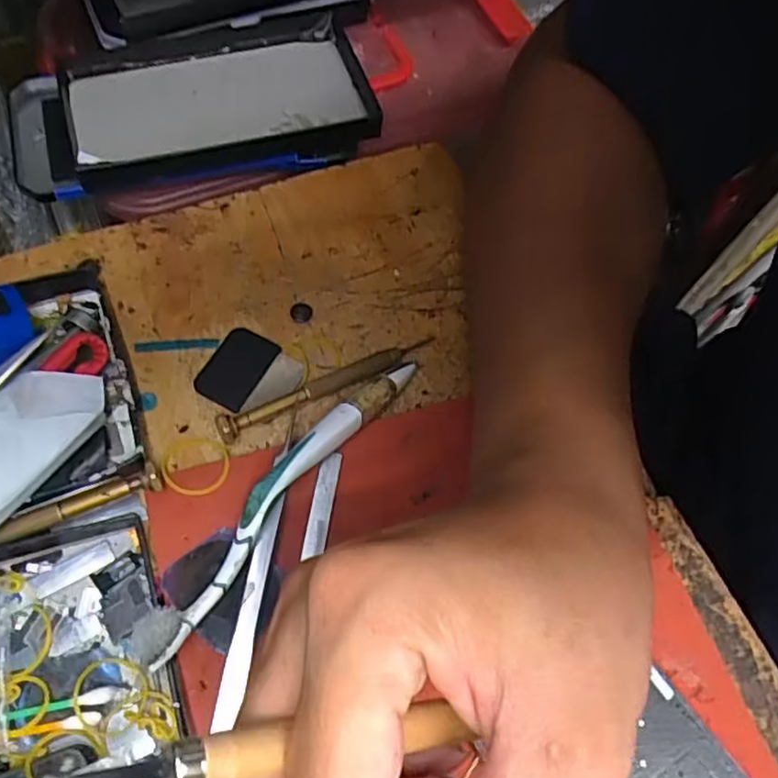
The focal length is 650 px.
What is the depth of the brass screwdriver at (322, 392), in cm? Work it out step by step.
Opposite edges: (217, 429), (428, 345)
Real span across the view: about 10.4 cm
Span in pixels = sqrt((428 - 217)^2 + (429 - 345)^2) = 227 px
Distance from the camera = focal length * real span / span in pixels = 650 * 10.4 / 227 = 29.8 cm
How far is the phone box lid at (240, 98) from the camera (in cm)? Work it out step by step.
Opposite edges: (65, 130), (369, 80)
Real span across the view: about 17.9 cm
Span in pixels = sqrt((369 - 65)^2 + (130 - 80)^2) = 308 px
Distance from the camera = focal length * real span / span in pixels = 650 * 17.9 / 308 = 37.8 cm
